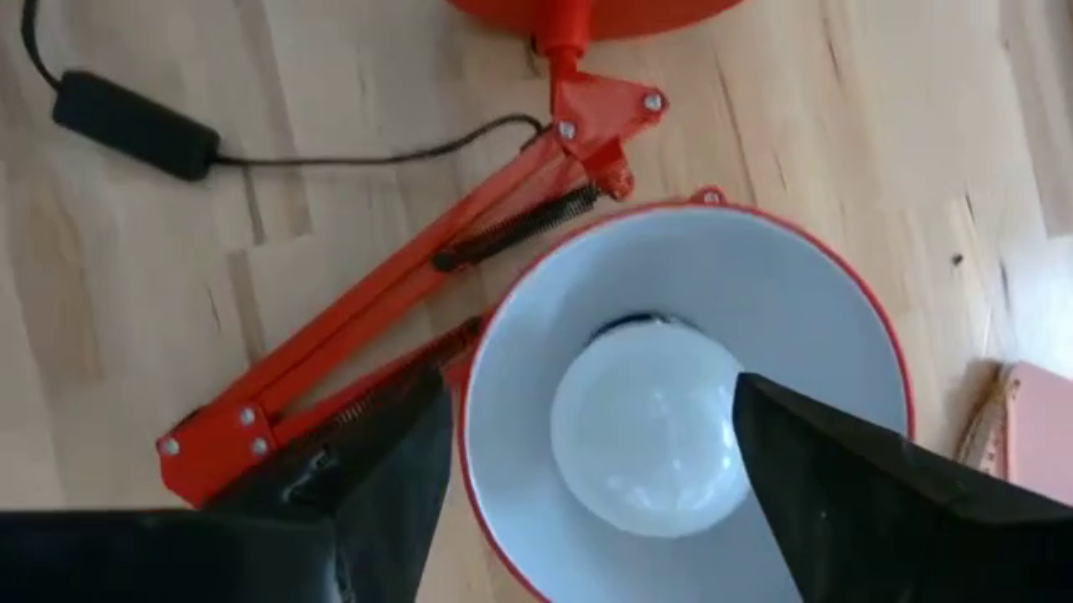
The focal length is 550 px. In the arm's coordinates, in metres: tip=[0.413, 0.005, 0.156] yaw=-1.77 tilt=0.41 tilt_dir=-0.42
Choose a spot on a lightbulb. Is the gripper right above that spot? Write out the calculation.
Lightbulb: at (646, 453)
Spot straight below the gripper: (566, 377)
Error right in the picture ≈ 0.021 m
Error up in the picture ≈ -0.020 m
Picture right, in the arm's axes = (cos(yaw), sin(yaw)) = (cos(-1.77), sin(-1.77)) = (-0.198, -0.980)
Picture up, in the arm's axes = (-sin(yaw), cos(yaw)) = (0.980, -0.198)
Move = error right × picture right + error up × picture up = 0.021 × (-0.198, -0.980) + (-0.020) × (0.980, -0.198) = (-0.024, -0.017) m
New position = tip + move = (0.413, 0.005) + (-0.024, -0.017) = (0.389, -0.012) m
Distance to move = √((-0.024)² + (-0.017)²) = 0.029 m
Lined up (within 0.02 m)? 0.029 ≥ 0.02, so no
